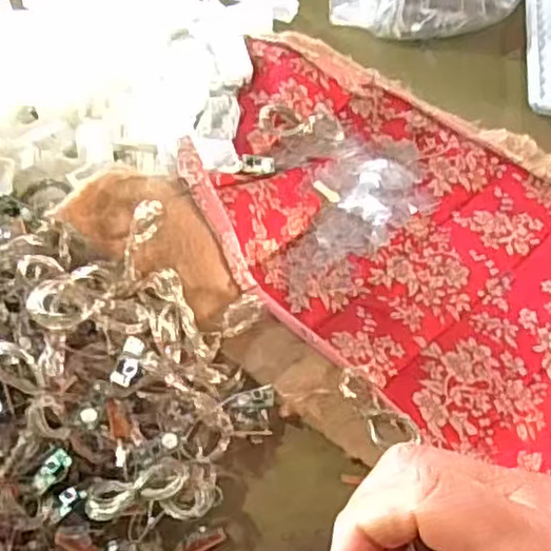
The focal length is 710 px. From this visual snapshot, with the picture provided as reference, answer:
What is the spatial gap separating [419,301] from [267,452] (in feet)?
0.390

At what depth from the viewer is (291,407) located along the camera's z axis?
351mm

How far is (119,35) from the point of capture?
1.546 ft

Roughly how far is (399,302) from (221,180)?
11.8cm

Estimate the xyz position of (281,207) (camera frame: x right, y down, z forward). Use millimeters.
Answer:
(4, -38, 400)

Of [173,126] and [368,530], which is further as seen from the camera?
[173,126]

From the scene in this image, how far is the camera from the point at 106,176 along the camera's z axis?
35.7cm

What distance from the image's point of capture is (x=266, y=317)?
379 mm

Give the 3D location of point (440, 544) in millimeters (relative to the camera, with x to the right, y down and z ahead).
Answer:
(50, 81, 207)

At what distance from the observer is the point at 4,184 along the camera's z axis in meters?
0.376

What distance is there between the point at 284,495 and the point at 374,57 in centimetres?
32.7

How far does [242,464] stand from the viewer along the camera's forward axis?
0.346 metres

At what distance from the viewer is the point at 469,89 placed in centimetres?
49.7

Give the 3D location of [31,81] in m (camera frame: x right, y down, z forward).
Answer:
(-0.139, -0.110, 0.422)

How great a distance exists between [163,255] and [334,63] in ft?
0.591

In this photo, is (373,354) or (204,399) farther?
(373,354)

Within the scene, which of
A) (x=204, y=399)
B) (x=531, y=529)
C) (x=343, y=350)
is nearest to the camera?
(x=531, y=529)

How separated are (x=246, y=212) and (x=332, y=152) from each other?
8.6 cm

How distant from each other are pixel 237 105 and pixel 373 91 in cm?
8.7

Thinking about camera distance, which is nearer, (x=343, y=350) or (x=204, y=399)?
(x=204, y=399)

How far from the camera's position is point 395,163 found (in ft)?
1.437

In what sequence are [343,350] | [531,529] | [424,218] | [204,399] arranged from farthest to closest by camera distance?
[424,218] → [343,350] → [204,399] → [531,529]

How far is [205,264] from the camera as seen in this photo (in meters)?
0.374
